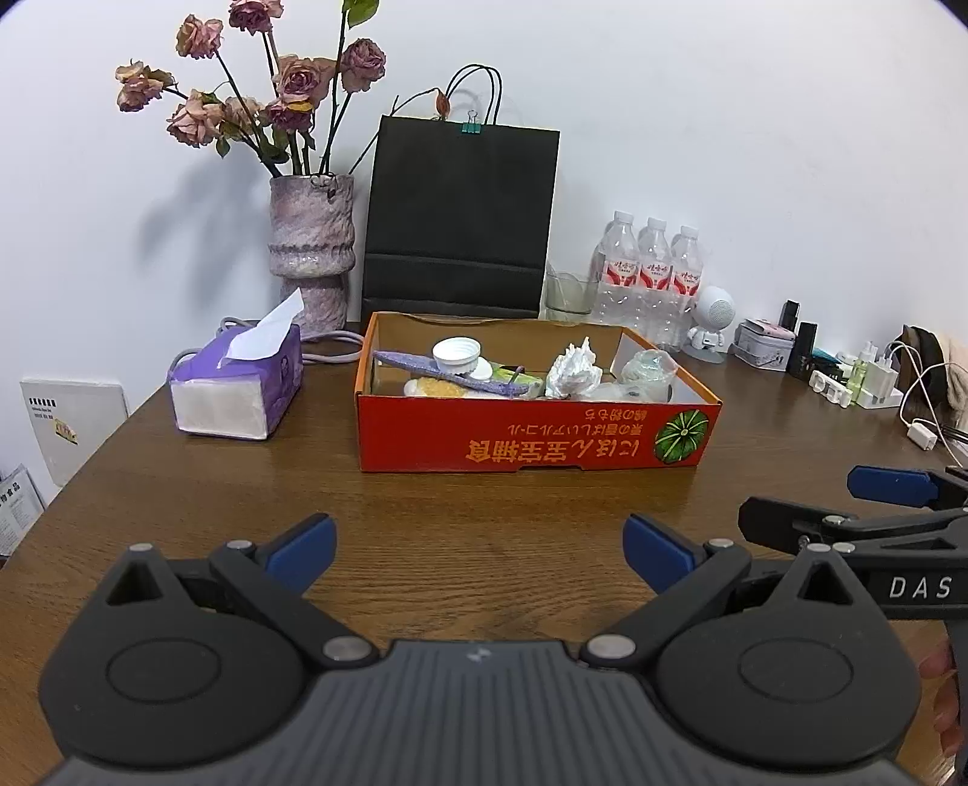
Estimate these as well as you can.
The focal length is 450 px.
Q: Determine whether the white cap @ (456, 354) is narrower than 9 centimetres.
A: yes
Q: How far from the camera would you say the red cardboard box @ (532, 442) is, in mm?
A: 372 millimetres
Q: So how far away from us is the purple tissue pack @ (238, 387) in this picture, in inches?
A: 14.2 inches
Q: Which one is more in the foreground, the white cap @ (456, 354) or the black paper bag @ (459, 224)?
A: the white cap
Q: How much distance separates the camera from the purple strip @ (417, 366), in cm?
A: 38.8 centimetres
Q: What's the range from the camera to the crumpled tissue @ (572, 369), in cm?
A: 42.5 centimetres
